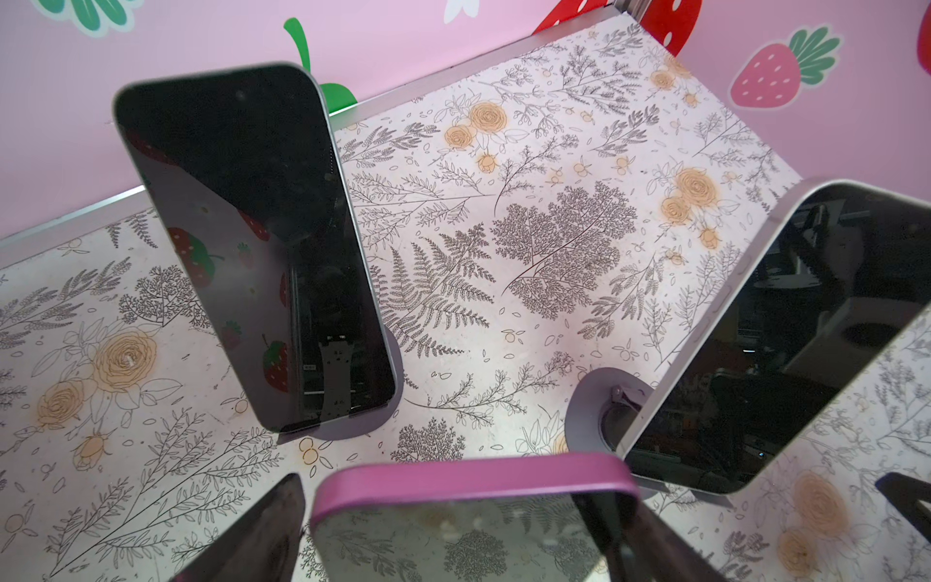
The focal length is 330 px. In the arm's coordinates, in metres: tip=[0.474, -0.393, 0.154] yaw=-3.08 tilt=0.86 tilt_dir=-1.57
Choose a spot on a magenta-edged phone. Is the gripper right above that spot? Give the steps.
Magenta-edged phone: at (528, 518)
Spot straight below the gripper: (449, 493)
Gap right in the picture ~ 0.015 m
Gap up in the picture ~ -0.001 m
Picture right, in the arm's axes = (cos(yaw), sin(yaw)) = (cos(-3.08), sin(-3.08)) = (-0.998, -0.062)
Picture up, in the arm's axes = (-sin(yaw), cos(yaw)) = (0.062, -0.998)
Move = gap right * picture right + gap up * picture up = 0.015 * (-0.998, -0.062) + (-0.001) * (0.062, -0.998) = (-0.015, 0.000) m
New position = tip + move = (0.474, -0.393) + (-0.015, 0.000) = (0.459, -0.393) m
Distance to move = sqrt((-0.015)**2 + 0.000**2) = 0.015 m
Lined up (within 0.02 m)? 0.015 < 0.02, so yes
